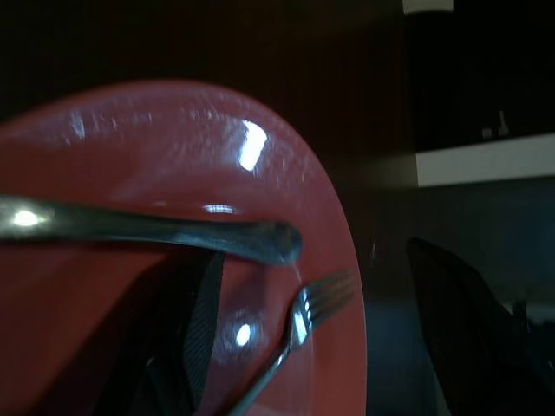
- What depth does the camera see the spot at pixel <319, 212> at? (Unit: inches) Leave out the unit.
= 6.8
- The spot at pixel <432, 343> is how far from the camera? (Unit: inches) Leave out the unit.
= 3.8
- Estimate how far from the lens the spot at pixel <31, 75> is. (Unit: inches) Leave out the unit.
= 3.0
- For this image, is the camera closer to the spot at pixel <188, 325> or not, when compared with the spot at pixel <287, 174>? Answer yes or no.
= yes
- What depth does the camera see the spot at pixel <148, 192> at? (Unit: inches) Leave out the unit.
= 4.0
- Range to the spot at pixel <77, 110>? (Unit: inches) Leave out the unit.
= 2.9
